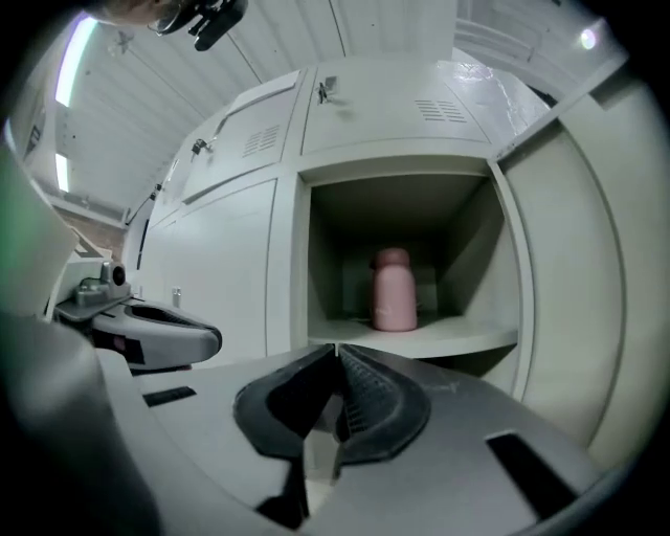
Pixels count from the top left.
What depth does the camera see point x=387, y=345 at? 176 mm
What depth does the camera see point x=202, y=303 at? 189 mm
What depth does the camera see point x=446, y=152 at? 138 mm
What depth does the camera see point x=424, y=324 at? 268 mm
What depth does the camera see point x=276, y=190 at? 183 mm
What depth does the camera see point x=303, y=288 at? 174 mm
